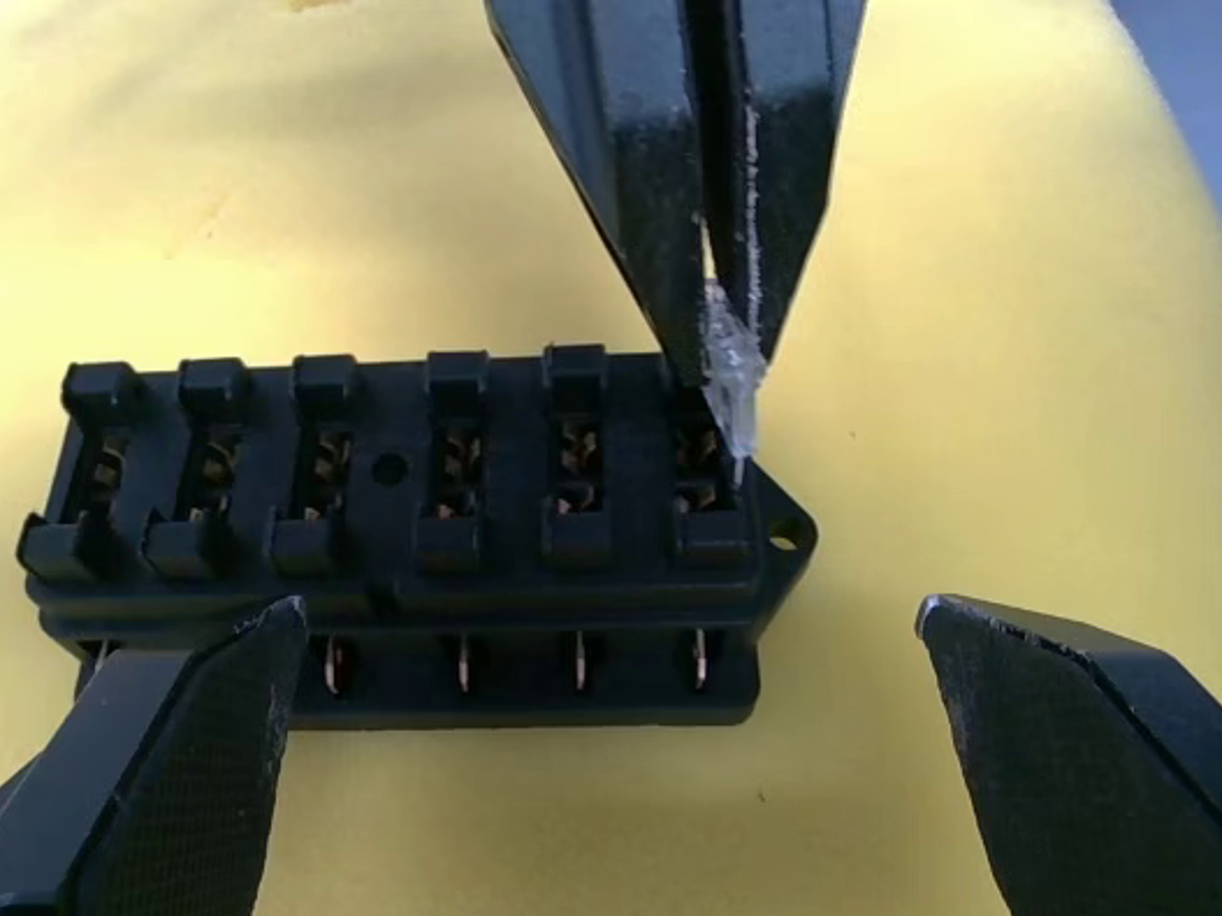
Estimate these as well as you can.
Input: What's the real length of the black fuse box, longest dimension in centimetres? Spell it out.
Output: Ten centimetres
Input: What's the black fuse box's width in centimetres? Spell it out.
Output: Five centimetres
